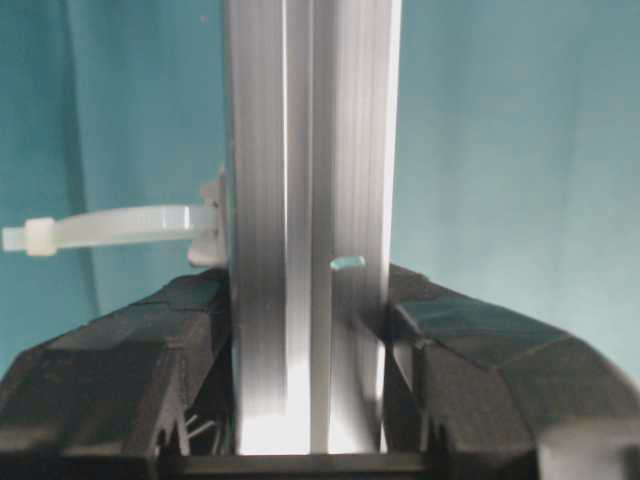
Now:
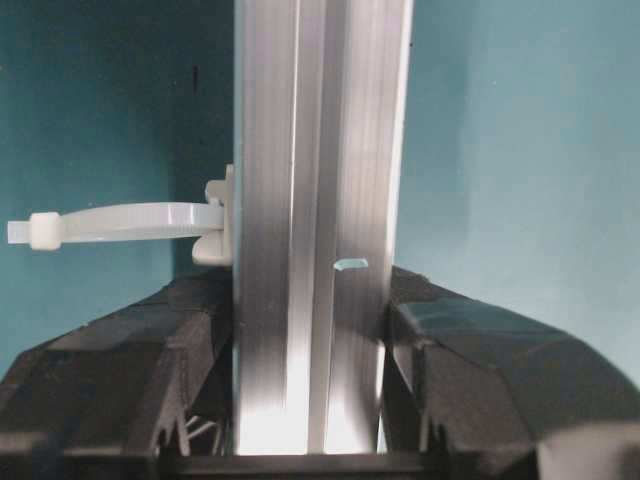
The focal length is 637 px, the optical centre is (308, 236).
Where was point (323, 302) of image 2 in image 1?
moved
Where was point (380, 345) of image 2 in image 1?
moved
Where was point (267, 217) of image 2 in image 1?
moved
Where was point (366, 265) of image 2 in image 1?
moved
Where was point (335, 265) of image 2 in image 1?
moved
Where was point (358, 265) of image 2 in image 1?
moved
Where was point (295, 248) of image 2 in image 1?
moved
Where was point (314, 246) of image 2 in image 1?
moved
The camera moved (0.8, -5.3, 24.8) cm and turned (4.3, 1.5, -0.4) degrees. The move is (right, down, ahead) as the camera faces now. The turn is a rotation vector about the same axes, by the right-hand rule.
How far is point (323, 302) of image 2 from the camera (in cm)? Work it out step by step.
Match in image 1: it moved, so can't triangulate
Depth by eye ≈ 11.7 cm
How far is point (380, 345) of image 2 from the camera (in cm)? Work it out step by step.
Match in image 1: it moved, so can't triangulate
Depth by eye ≈ 11.9 cm
